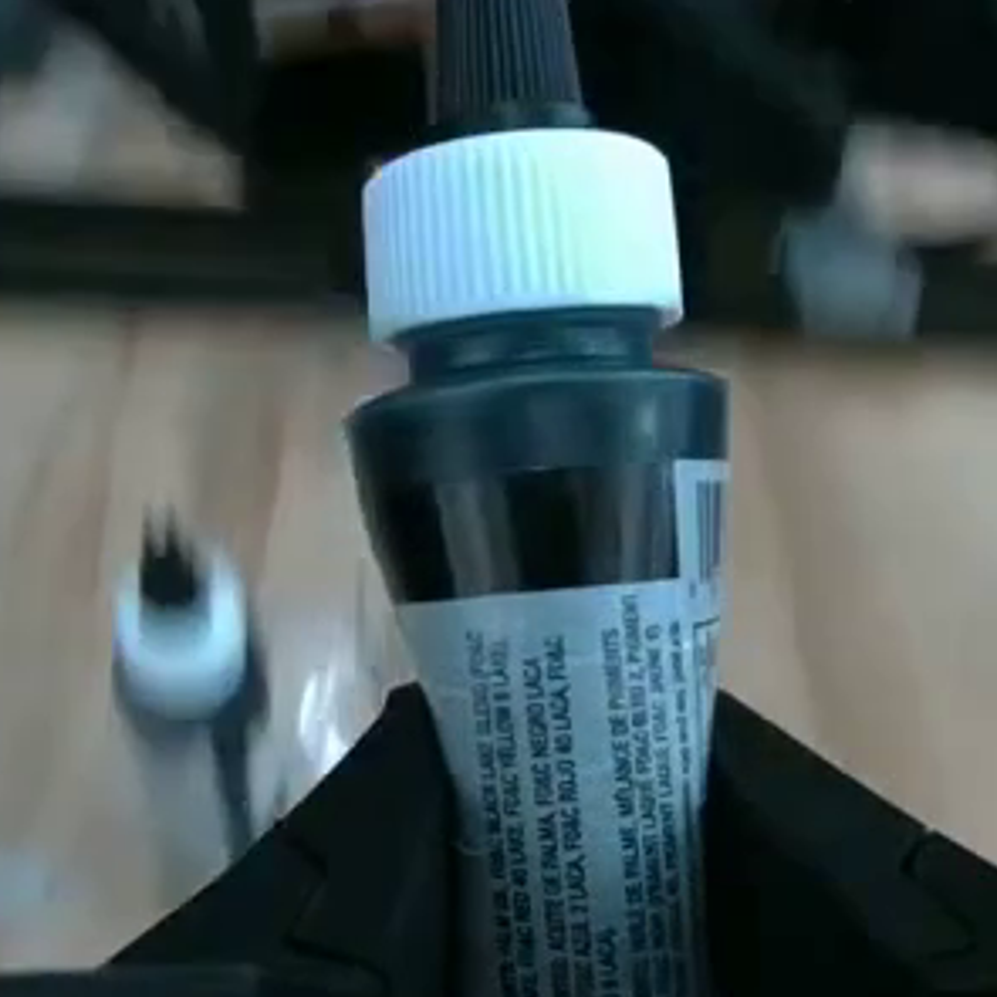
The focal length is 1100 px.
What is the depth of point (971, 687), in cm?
35.5
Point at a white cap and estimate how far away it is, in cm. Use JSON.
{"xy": [515, 217], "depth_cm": 8.5}
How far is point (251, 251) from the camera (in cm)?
47.1
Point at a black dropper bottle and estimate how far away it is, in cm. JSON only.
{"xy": [539, 454], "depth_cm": 8.2}
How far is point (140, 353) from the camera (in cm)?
44.2
